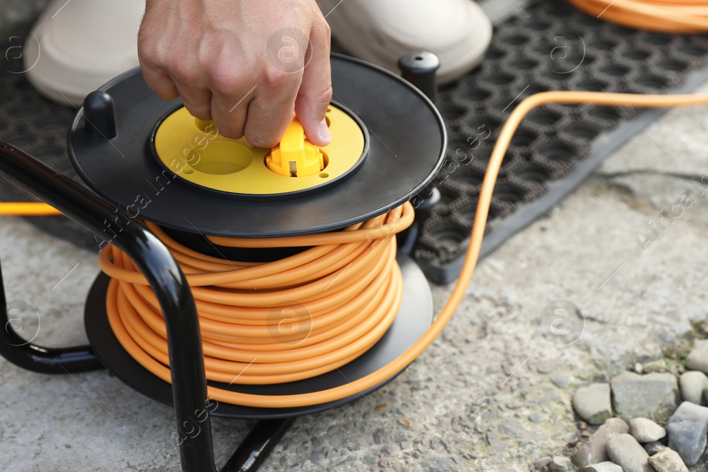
3D dist the textured door mat @ [483, 92] to the white shoe @ [388, 3]: 12.1 cm.
the textured door mat @ [483, 92] depth from viewpoint: 106.7 cm.
range delta the point at [570, 18] minus the yellow socket plate @ [245, 158]: 48.1 cm.
distance camera to the white shoe @ [388, 3]: 101.9 cm.
measured depth of the point at [672, 368]: 81.5 cm.
the point at [233, 325] depth (from camera): 72.4 cm.
